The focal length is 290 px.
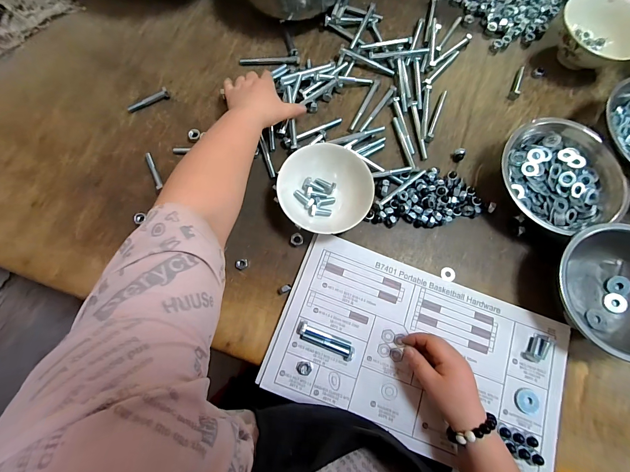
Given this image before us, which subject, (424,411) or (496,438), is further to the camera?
(424,411)

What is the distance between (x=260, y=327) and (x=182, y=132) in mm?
345

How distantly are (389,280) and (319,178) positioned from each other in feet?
0.610

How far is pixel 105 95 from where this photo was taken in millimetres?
490

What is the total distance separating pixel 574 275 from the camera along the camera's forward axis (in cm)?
43.6

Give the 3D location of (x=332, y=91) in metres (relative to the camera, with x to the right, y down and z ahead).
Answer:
(0.031, -0.253, 0.509)

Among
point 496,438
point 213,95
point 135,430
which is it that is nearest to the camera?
point 135,430

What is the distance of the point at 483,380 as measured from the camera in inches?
15.40

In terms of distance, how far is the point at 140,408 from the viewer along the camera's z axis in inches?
5.91

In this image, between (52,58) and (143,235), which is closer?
(143,235)

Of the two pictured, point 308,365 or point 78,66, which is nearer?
point 308,365

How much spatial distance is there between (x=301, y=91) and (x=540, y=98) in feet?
1.433

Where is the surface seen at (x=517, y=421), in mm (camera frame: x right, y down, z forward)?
(263, 241, 375)

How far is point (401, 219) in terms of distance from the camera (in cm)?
45.4

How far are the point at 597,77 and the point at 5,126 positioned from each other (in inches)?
41.18

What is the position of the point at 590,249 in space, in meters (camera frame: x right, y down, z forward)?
(0.413, 0.020, 0.434)

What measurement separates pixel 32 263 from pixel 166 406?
1.338 ft

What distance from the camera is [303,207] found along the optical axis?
1.431 ft

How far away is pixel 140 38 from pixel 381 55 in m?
0.441

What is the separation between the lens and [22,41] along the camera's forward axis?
20.18 inches

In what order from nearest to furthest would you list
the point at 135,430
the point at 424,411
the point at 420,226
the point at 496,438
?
the point at 135,430
the point at 496,438
the point at 424,411
the point at 420,226

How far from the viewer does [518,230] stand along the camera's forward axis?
44.6 centimetres

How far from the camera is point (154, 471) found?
139mm
